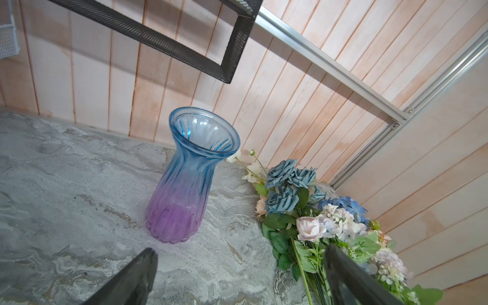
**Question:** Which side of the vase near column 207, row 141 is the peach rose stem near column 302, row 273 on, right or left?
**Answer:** right

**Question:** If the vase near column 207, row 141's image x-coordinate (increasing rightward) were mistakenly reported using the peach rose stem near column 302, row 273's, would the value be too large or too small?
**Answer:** too large

